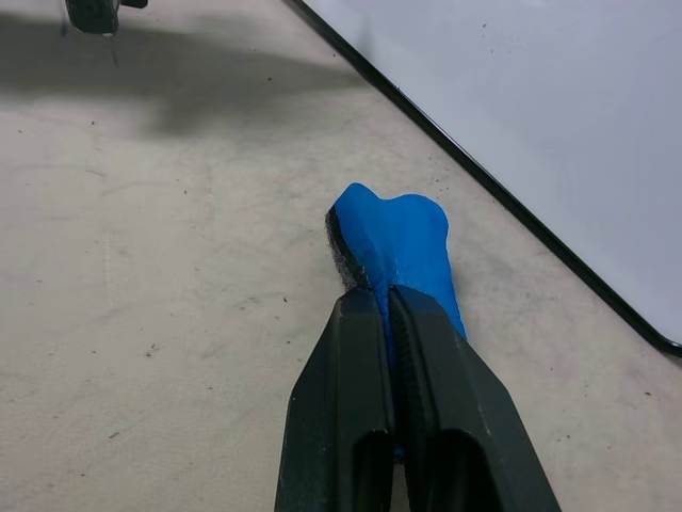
Report the depth value at the spot at (268, 45). I need it in cm. Digits only.
Answer: 22.3
In terms of depth, which comes first from the camera: the eraser at pixel (396, 240) or the spot at (498, 297)?
Answer: eraser at pixel (396, 240)
How far is the spot at (329, 332) from me, looking through this camera in cm? Digits only.
Answer: 7.7
